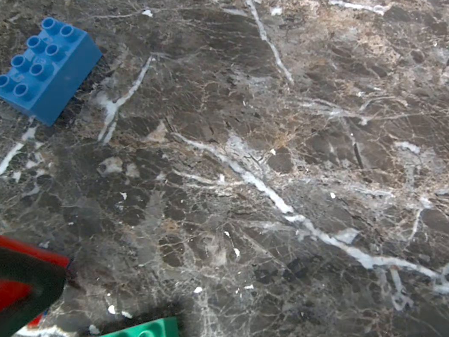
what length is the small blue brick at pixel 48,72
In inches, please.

2.5

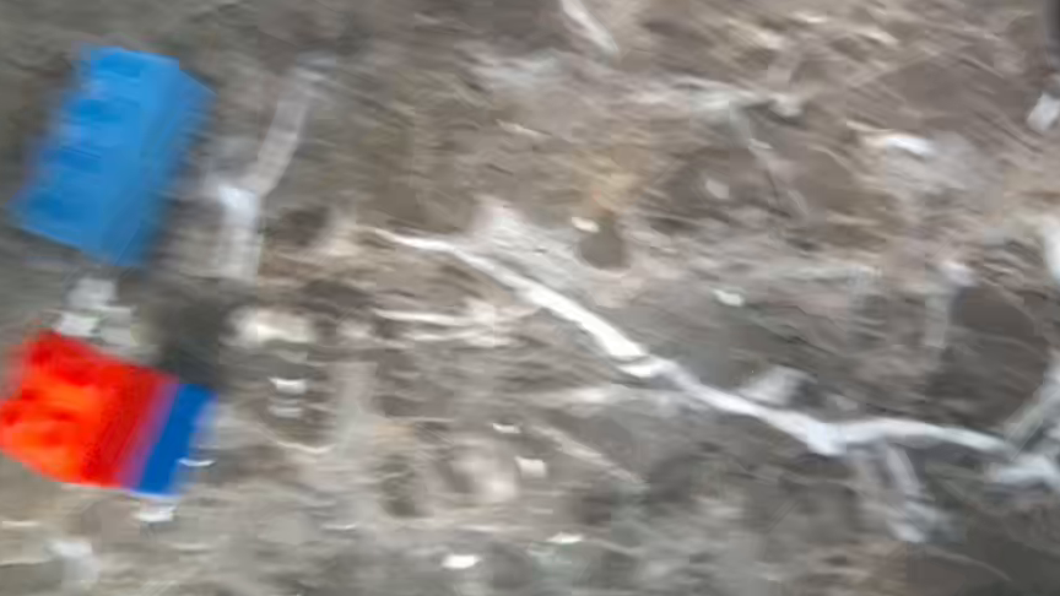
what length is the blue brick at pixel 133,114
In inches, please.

2.5

